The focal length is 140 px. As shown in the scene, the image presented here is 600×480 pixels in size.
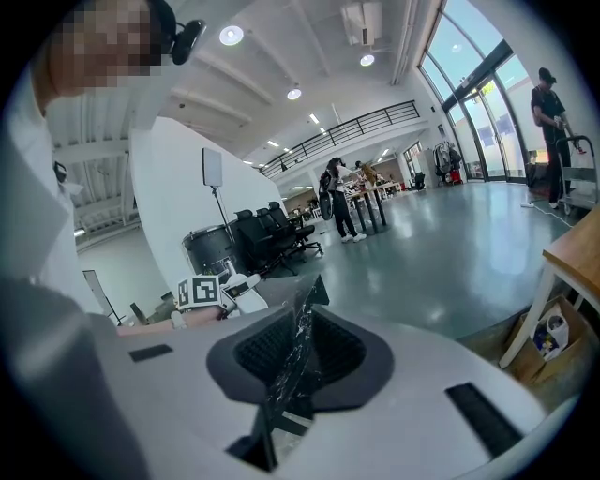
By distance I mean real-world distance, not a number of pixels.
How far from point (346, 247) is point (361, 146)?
4.78 meters

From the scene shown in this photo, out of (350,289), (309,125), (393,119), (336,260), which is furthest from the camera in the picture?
(309,125)

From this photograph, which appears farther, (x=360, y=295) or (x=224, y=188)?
(x=224, y=188)

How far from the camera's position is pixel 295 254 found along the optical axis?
2.71m

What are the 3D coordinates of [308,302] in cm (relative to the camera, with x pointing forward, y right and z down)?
(42.9, 2.6, 21.4)

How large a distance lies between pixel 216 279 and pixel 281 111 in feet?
25.61

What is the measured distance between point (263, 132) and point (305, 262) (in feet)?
23.46

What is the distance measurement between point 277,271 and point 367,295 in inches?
57.77

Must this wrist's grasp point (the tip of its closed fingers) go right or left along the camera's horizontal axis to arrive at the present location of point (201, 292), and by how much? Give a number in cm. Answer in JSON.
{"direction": "left", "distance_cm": 19.2}

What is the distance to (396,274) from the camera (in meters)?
1.17

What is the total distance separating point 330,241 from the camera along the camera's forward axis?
2823mm

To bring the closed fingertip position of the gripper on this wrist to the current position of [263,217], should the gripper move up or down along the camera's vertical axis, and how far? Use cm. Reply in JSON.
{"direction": "up", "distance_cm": 46.7}

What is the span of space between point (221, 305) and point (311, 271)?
165.4cm

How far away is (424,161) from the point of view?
13.466ft

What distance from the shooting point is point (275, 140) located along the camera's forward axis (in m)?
6.91

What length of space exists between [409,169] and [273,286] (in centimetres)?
759.7

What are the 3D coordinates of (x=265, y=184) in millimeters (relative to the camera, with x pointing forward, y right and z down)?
(4249, -1106, -1630)

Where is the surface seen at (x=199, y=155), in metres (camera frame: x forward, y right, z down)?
(2.228, -2.016, -1.603)

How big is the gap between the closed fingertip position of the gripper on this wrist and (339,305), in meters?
1.17

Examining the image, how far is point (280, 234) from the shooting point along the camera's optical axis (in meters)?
2.27

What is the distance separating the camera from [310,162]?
5.65m

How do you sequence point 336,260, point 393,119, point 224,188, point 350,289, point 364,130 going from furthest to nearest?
point 364,130 > point 393,119 > point 224,188 > point 336,260 > point 350,289

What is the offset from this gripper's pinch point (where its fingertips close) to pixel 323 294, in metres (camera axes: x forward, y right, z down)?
(0.438, 0.100, 0.186)

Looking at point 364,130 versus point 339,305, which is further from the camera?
point 364,130

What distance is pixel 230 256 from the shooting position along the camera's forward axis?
5.808 ft

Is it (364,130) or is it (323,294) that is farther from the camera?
(364,130)

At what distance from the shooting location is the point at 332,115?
18.148ft
